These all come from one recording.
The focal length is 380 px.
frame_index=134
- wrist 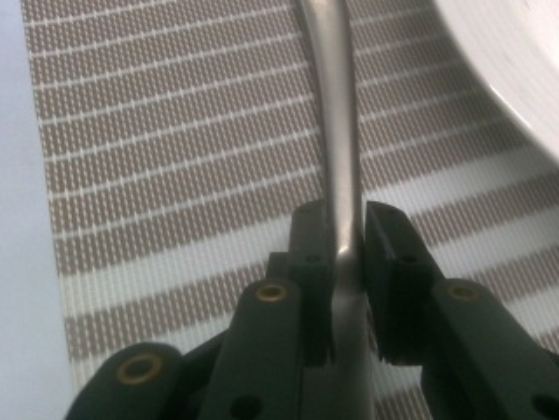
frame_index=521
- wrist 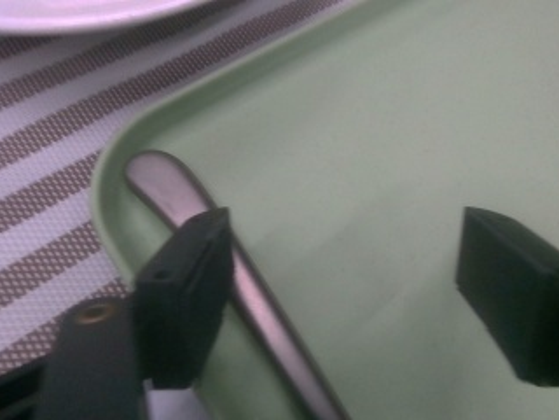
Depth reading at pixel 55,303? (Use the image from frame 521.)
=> 11.9 centimetres
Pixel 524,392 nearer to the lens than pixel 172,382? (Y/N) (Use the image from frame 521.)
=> N
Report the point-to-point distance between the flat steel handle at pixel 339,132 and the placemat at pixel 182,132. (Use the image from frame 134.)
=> 5.0 centimetres
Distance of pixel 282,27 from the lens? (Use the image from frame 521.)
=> 16.4 centimetres
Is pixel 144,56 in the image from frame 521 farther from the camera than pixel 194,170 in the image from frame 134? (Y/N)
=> Y
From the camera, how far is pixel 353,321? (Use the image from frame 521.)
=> 11.7 centimetres
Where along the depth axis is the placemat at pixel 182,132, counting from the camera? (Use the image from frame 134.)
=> 12.4 centimetres
